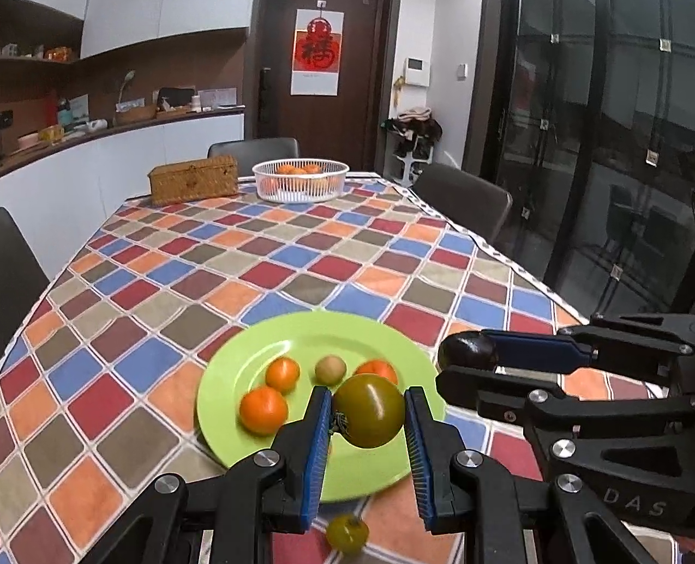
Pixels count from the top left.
Query: Which is farther from the spot the photo was taken from, the smaller green tomato at [348, 533] or the green plate at [240, 377]?
Result: green plate
Query: Estimate how far from the lens the wicker box at [194, 179] is. Give it in mm. Roughly is fine. Leave out the unit.
Result: 812
Query: I'd like to know which is nearer the camera: the surface at [250, 196] or the red character poster at [317, 50].
Result: surface at [250, 196]
Query: Judging from the image, how far is the surface at [592, 223] from the smaller green tomato at [348, 533] in mm? Roughly is fine. Leave out the unit.
Result: 1494
Query: Compute the depth of the surface at [218, 370] in camera coordinates. Give it in mm. Roughly is fine. Leave out the unit.
Result: 288
Query: The surface at [256, 341] vs the surface at [547, 364]: how much deeper into the scene is the first in mm? Roughly is fine. Leave out the unit.
Result: 202
